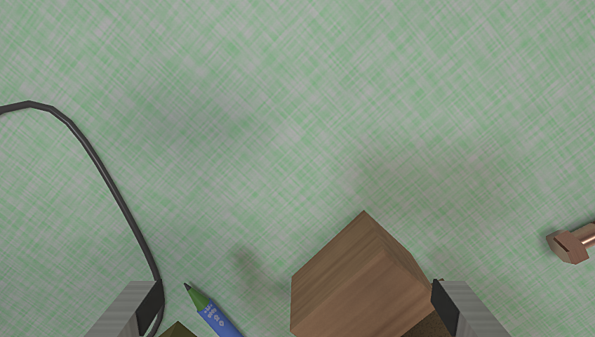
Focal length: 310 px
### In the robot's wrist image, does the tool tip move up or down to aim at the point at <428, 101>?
up

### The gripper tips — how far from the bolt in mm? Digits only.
178

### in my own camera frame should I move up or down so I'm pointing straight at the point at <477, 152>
up

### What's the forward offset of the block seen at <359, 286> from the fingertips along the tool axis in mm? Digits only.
30

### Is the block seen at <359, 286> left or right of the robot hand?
right

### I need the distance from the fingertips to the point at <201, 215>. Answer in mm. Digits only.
102

